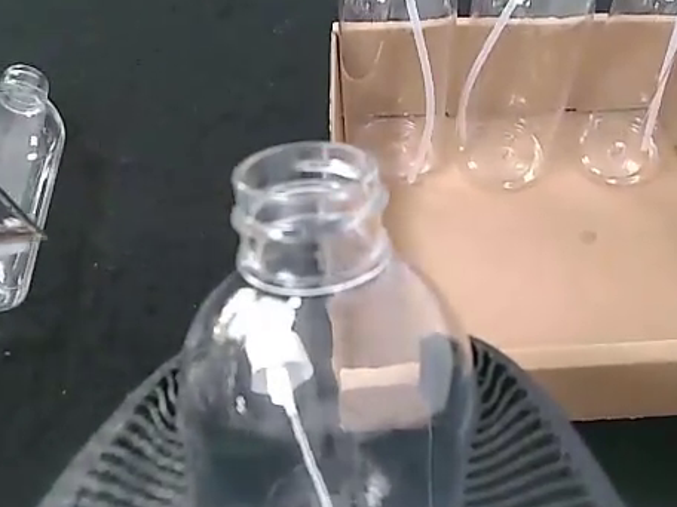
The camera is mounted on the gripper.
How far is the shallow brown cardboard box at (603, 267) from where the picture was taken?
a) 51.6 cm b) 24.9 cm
b
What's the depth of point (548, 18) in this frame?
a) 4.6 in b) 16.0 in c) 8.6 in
c
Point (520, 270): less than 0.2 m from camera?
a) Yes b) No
b
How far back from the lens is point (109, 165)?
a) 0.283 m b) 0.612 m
a
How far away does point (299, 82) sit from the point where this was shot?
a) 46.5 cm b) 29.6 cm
b
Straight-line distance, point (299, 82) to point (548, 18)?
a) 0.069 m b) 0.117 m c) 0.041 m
b
